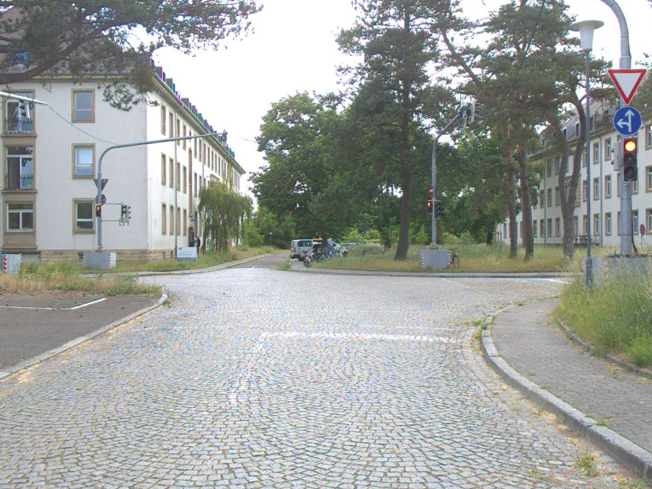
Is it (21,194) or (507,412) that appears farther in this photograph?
(21,194)

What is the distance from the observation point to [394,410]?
22.5 ft

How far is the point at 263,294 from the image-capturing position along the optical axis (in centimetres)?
2190

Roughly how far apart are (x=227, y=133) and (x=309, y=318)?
25615 mm

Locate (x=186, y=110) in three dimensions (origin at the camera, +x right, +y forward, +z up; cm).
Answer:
(-1150, 6045, 1053)

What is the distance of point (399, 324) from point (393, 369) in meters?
4.91

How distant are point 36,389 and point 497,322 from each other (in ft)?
27.8

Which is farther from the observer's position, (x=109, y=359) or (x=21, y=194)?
(x=21, y=194)

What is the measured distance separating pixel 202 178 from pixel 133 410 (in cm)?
6689

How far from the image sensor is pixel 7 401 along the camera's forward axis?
24.7ft

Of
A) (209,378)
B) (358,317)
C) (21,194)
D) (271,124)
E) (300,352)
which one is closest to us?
(209,378)

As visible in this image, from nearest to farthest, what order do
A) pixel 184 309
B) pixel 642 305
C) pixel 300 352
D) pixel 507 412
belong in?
pixel 507 412 < pixel 642 305 < pixel 300 352 < pixel 184 309

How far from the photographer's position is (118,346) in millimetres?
11520

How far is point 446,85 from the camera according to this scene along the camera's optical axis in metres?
39.3

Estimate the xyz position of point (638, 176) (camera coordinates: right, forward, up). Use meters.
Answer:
(27.88, 65.41, 5.76)

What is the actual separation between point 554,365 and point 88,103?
5107cm

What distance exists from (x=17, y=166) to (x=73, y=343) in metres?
42.9

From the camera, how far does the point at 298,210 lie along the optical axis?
191 feet

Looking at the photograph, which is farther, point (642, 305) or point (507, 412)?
point (642, 305)

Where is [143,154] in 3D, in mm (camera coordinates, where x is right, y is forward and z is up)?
(-12090, 48354, 5648)

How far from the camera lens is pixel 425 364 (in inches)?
381

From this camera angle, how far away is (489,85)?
3804 cm

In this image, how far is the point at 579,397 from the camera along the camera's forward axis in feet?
23.2
